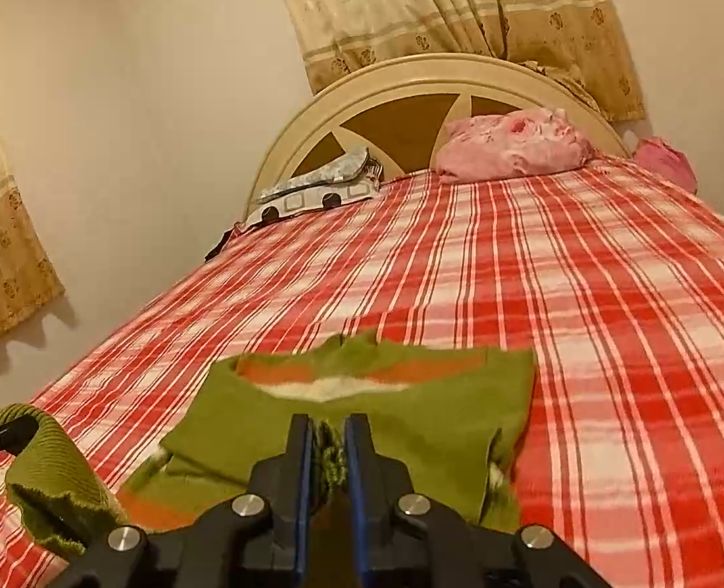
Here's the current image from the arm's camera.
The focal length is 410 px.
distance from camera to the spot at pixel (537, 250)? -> About 66.9 centimetres.
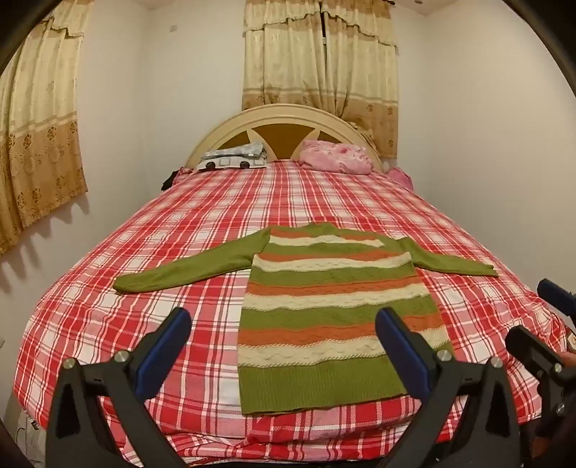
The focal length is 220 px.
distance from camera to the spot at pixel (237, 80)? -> About 162.6 centimetres.
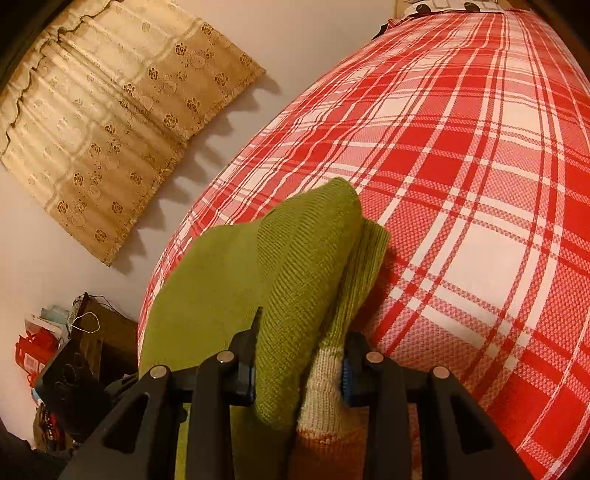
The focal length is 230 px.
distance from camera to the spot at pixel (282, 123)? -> About 45.1 centimetres.
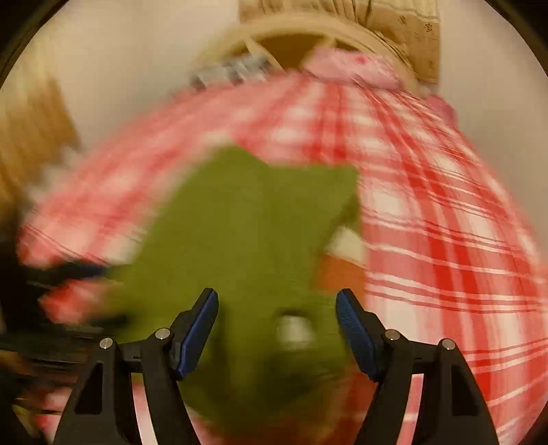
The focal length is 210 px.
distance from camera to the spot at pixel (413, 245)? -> About 19.9 centimetres.
